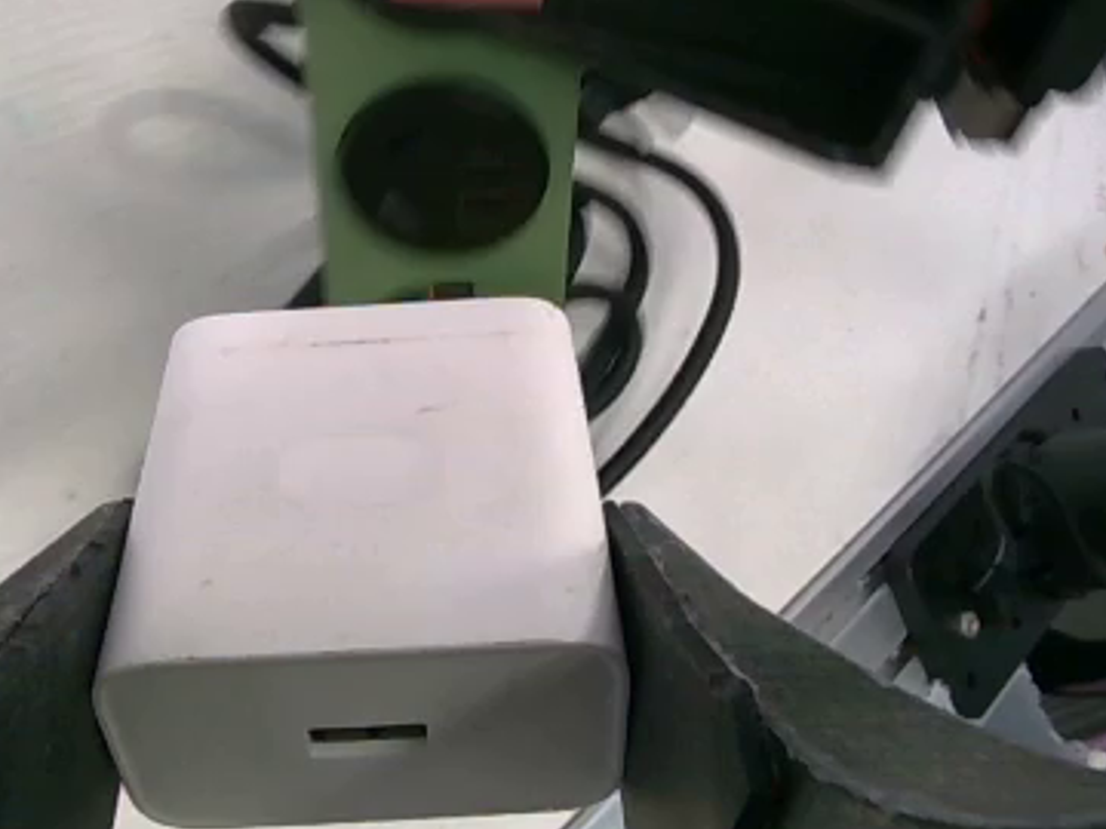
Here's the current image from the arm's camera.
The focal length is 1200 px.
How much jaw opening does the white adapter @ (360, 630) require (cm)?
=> 5.0 cm.
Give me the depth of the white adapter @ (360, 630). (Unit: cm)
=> 11.6 cm.
